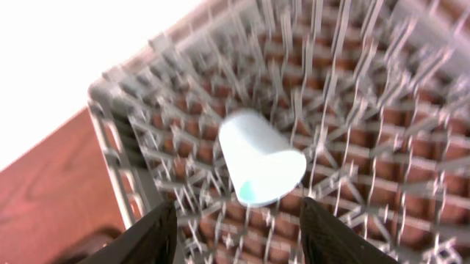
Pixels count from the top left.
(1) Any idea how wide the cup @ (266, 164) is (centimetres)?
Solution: About 7.0cm.
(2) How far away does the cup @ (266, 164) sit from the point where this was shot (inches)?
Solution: About 8.9in.
